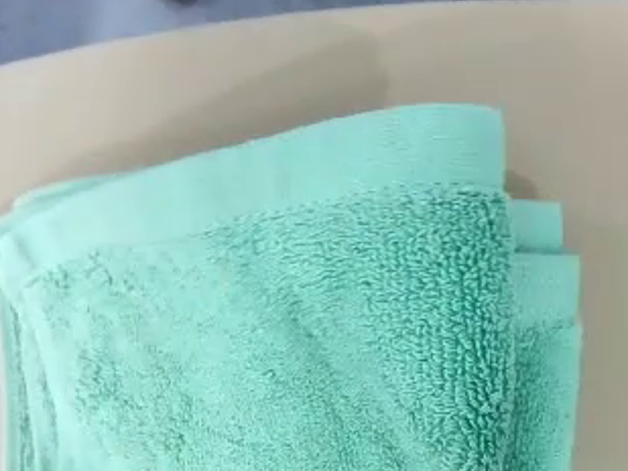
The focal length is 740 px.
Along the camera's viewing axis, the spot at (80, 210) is 20.3 cm out.
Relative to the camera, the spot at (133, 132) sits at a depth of 24.9 cm.
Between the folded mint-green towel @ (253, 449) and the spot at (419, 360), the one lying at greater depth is the folded mint-green towel @ (253, 449).
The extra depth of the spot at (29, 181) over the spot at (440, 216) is 11.0 cm.
